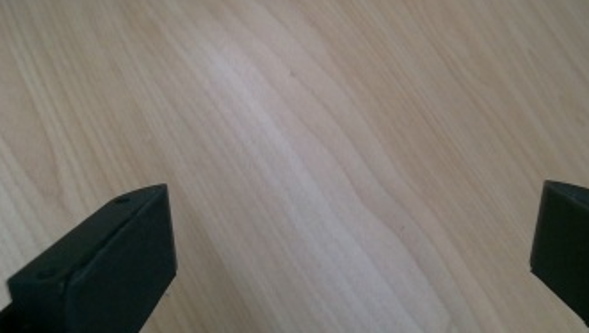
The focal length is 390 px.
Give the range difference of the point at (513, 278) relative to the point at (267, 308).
about 0.047 meters
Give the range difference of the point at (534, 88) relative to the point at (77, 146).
about 0.110 meters
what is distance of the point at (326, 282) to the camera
about 0.163 meters
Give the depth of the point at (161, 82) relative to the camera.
about 0.166 meters
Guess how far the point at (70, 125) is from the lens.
about 0.149 meters
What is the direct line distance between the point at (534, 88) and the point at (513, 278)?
about 0.137 meters
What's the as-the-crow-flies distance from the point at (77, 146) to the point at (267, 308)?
about 0.094 meters
